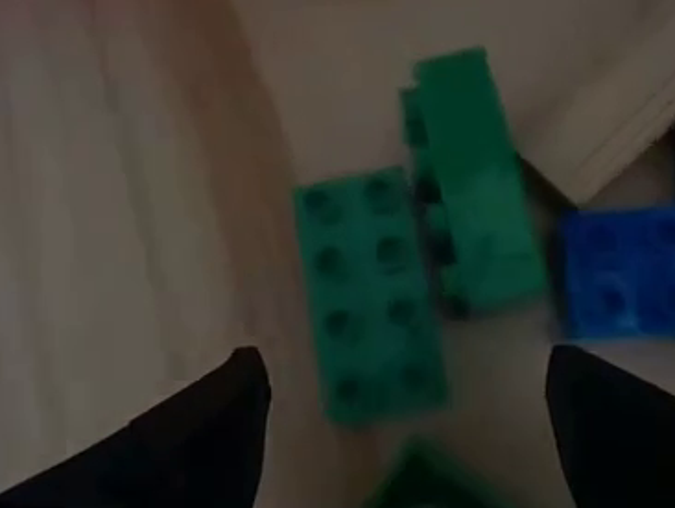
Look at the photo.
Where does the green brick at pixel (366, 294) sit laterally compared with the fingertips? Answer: Left: 1.0 centimeters
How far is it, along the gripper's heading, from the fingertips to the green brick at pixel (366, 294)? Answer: 4.2 centimeters
